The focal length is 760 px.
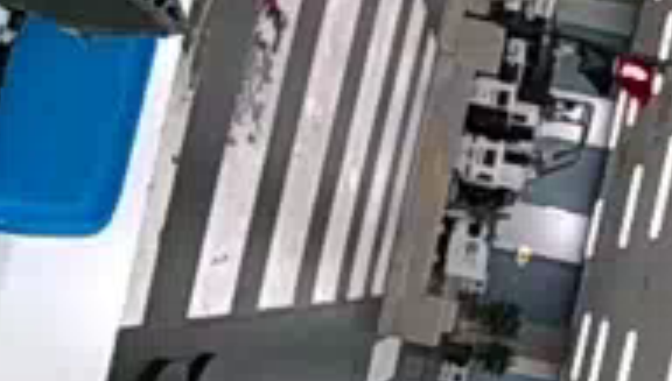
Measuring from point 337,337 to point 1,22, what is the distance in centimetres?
422.4

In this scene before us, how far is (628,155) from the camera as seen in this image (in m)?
8.477

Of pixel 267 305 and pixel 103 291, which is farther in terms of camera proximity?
pixel 267 305

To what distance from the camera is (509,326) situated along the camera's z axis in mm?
8694

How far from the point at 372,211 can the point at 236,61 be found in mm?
2496

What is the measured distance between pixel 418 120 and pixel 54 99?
5415 millimetres

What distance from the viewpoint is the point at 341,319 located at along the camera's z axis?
178.97 inches

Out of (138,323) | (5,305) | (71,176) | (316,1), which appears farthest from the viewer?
(316,1)

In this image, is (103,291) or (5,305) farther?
(103,291)

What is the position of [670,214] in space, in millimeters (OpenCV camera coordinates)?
(3154, 219, 6774)

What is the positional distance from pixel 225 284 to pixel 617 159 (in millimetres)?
6983

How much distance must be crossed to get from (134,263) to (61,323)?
1.637 meters

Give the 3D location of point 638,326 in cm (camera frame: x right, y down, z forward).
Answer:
(307.6, 138.4, 726.3)

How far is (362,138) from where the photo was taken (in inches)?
166.66

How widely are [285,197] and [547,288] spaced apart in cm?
618.4

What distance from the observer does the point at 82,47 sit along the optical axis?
15.57 inches

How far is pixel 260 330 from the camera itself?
319.3 centimetres

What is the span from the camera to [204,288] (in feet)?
8.399

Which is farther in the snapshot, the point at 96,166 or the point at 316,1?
the point at 316,1

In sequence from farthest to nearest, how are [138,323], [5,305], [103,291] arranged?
1. [138,323]
2. [103,291]
3. [5,305]

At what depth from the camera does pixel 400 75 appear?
4.840 metres

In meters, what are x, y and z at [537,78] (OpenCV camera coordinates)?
(1.970, -1.093, 7.292)

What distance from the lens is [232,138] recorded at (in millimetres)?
2565
